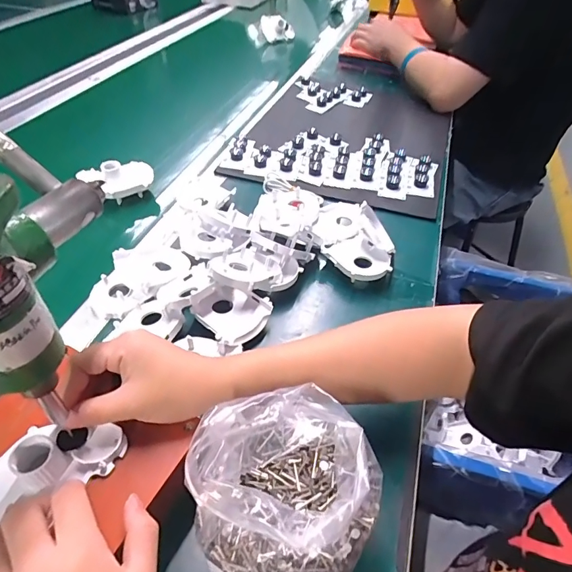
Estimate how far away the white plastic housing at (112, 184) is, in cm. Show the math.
Edges: (75, 176), (153, 180)
Real size ≈ 11.6 cm
Size in pixels = sqrt((153 - 75)^2 + (180 - 176)^2) = 78 px
Focal length ≈ 420 px
Depth = focal length * real size / size in pixels = 420 * 11.6 / 78 = 62.5 cm
